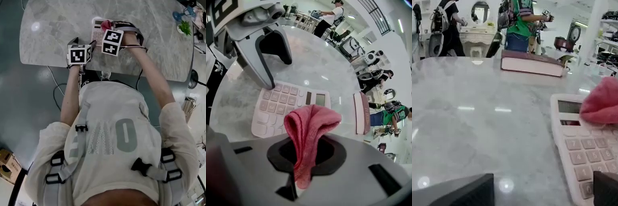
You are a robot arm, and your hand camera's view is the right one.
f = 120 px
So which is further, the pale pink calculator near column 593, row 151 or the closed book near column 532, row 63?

the closed book

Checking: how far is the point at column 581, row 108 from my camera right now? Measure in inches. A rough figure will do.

around 6 inches

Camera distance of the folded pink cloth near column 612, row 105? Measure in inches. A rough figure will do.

around 5 inches

